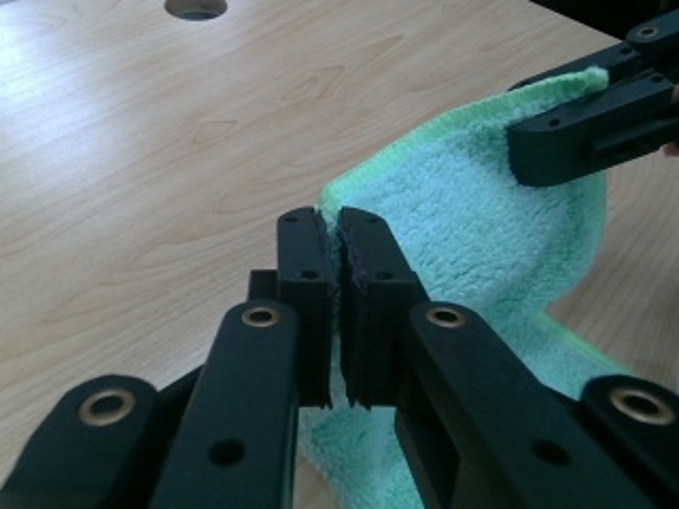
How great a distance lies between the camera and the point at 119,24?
32.5 centimetres

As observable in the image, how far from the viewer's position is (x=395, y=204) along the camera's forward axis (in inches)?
4.72

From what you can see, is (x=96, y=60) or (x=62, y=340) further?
(x=96, y=60)

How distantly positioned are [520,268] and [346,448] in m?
0.081

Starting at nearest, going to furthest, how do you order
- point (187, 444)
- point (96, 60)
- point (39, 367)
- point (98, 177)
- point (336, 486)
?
point (187, 444) → point (336, 486) → point (39, 367) → point (98, 177) → point (96, 60)

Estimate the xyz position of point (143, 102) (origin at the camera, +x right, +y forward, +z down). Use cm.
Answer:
(-12.2, 27.5, -9.4)

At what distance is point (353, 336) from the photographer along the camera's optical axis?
0.085 metres

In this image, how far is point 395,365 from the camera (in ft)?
0.274

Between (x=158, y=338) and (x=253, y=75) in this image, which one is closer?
(x=158, y=338)

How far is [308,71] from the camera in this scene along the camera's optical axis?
1.051 ft

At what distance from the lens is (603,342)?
0.724 ft

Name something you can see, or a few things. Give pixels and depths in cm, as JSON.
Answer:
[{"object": "green towel", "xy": [463, 223], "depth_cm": 13.2}]

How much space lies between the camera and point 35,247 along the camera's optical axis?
202mm

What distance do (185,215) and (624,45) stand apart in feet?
0.619

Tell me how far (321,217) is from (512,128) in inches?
2.50

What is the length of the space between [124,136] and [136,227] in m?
0.071

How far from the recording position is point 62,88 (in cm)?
27.3

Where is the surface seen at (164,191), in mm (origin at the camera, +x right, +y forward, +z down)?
(-92, 235, -33)
